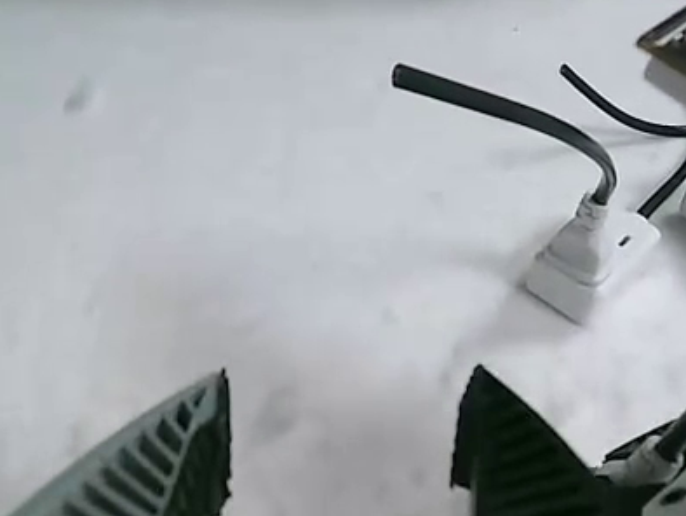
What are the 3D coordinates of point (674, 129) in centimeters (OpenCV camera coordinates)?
(13.2, -5.2, 33.4)

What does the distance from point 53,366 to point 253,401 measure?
67mm

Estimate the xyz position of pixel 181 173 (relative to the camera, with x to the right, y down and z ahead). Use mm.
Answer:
(-63, -33, 304)

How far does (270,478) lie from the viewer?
0.776ft

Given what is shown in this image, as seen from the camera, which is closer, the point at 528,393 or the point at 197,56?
the point at 528,393

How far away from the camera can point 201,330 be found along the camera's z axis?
264mm

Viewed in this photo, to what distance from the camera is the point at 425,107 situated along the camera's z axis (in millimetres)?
331

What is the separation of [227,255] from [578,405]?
0.126 m

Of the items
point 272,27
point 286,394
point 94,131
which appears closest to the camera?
point 286,394

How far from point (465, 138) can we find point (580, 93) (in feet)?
0.192

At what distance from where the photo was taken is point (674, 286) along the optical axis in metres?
0.290

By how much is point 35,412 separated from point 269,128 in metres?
0.143

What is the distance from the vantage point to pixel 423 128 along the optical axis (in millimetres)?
324

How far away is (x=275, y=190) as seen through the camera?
30.1 centimetres

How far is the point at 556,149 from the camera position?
324 millimetres

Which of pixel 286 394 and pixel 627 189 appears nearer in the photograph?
pixel 286 394

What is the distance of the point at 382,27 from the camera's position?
360 millimetres

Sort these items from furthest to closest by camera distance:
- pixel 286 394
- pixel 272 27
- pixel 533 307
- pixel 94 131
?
pixel 272 27
pixel 94 131
pixel 533 307
pixel 286 394

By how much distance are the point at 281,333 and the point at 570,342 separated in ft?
0.313

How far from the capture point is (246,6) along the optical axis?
0.365 metres

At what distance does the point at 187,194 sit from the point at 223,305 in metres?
0.053

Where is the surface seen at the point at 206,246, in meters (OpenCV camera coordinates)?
(-0.050, -0.004, 0.284)

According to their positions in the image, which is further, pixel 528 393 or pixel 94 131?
pixel 94 131
